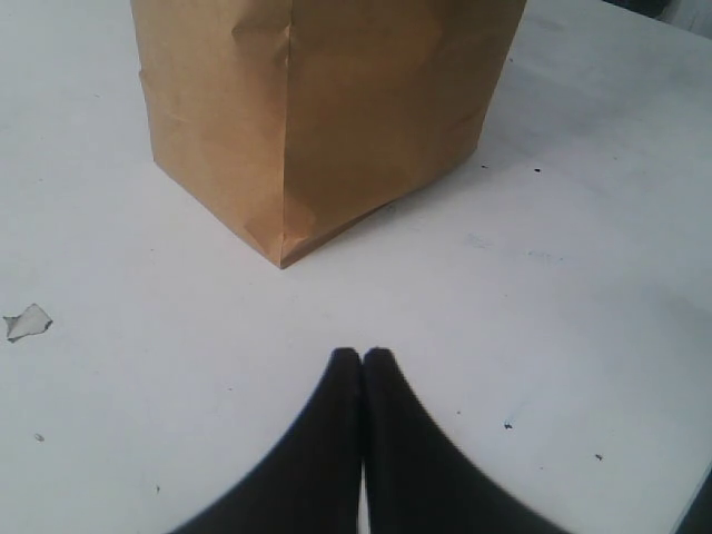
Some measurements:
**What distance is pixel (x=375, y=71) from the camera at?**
About 0.270 meters from the camera.

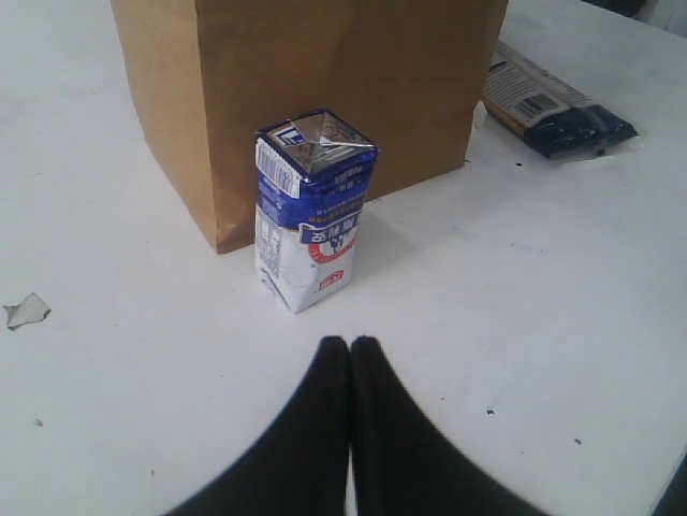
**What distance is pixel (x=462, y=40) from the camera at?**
About 0.303 meters from the camera.

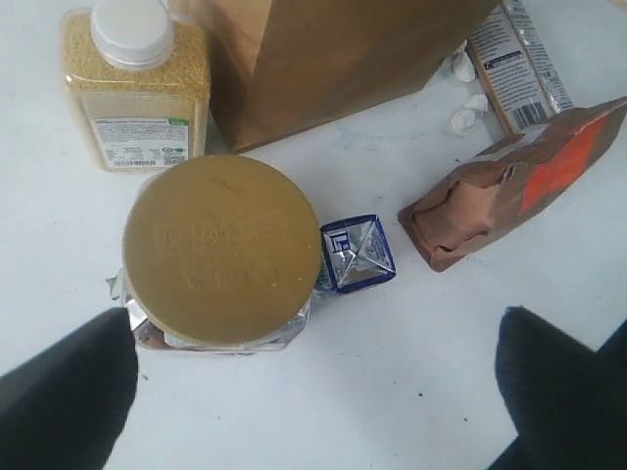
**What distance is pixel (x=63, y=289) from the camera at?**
About 0.354 meters from the camera.

